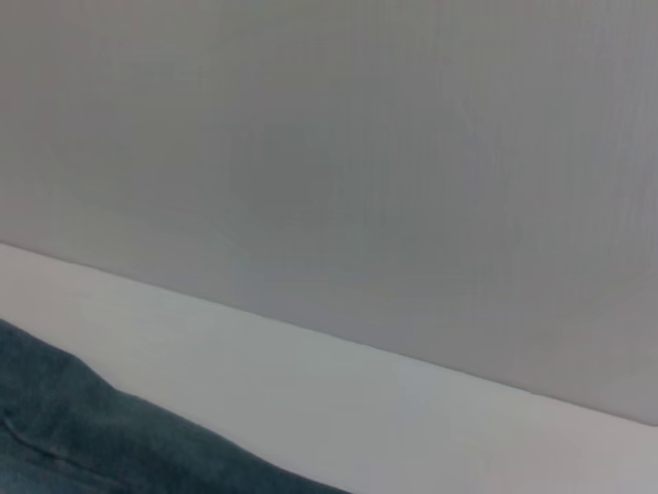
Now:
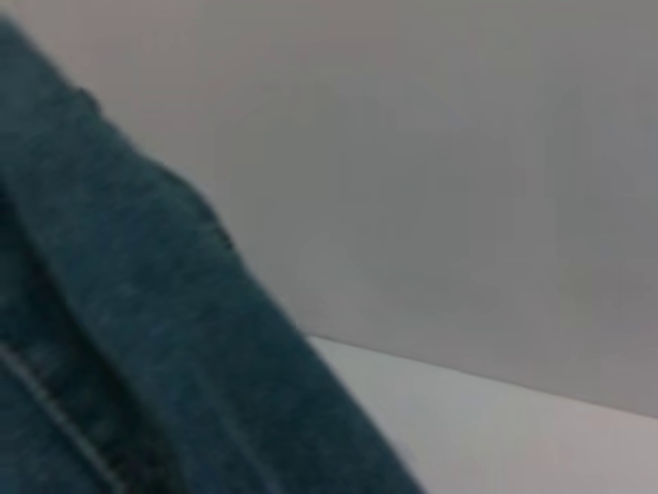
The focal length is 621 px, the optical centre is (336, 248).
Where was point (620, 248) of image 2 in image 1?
[270, 179]
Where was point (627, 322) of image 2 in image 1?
[278, 243]
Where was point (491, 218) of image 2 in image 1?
[176, 144]
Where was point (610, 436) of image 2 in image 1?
[258, 338]
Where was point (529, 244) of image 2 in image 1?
[206, 170]
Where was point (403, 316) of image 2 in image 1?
[109, 231]
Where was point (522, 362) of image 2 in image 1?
[206, 276]
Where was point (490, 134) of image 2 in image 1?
[170, 64]
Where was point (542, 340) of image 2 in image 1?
[219, 257]
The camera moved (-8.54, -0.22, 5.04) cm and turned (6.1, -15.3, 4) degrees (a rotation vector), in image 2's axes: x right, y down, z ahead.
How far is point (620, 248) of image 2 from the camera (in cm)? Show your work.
In image 1: (270, 179)
Lens distortion: small
Without the rotation = (270, 179) rotated by (-6.1, 15.3, -4) degrees = (435, 244)
Disparity in x = 435 − 620 = -185 px
Pixels from centre = 435 − 336 = 99 px
Depth = (focal length × move right − pixels from centre × move ahead) / disparity = (621 × (-8.54) − 99 × 5.04) / (-185) = (-5303.34 − 498.96) / (-185) = -5802.3 / (-185) = 31.4 cm
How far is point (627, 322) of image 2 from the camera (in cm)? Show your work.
In image 1: (278, 243)
Lens distortion: small
Without the rotation = (278, 243) rotated by (-6.1, 15.3, -4) degrees = (447, 308)
Disparity in x = 447 − 627 = -180 px
Pixels from centre = 447 − 336 = 111 px
Depth = (focal length × move right − pixels from centre × move ahead) / disparity = (621 × (-8.54) − 111 × 5.04) / (-180) = (-5303.34 − 559.44) / (-180) = -5862.78 / (-180) = 32.6 cm
